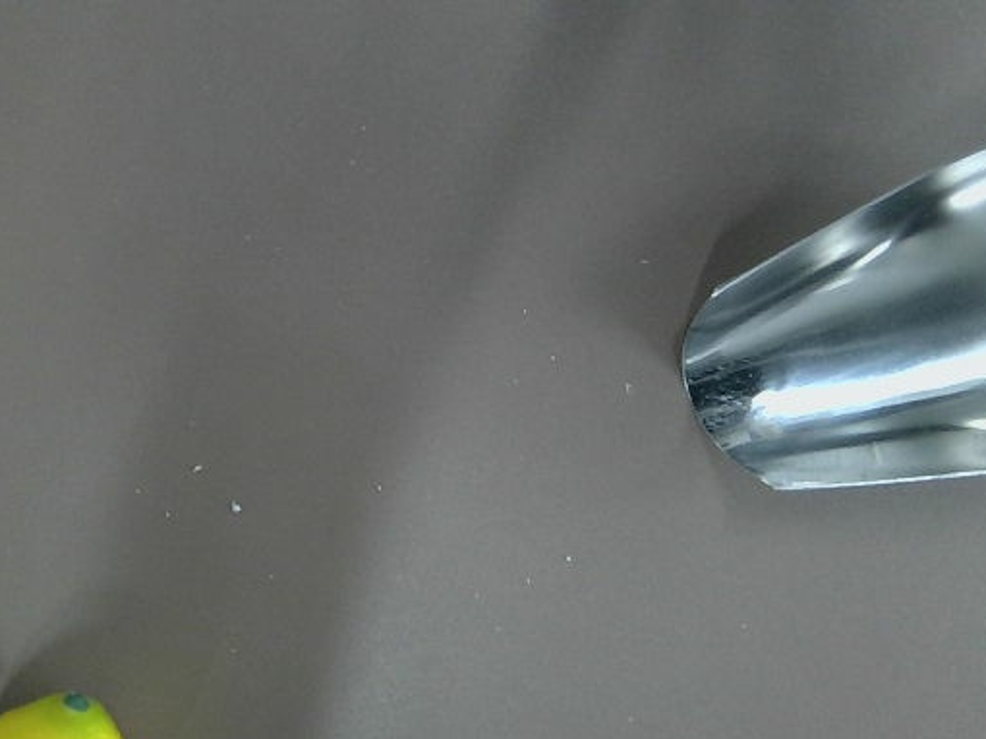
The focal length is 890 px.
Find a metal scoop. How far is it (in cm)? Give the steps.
Pixel: (876, 353)
Endpoints: (860, 208), (882, 482)
Span in pixels = sqrt((882 - 860)**2 + (482 - 208)**2) = 275 px
True span ~ 9.0 cm
Depth = focal length * true span / span in pixels = 890 * 9.0 / 275 = 29.1 cm
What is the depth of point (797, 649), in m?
0.312
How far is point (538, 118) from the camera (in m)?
0.302
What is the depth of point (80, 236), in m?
0.313
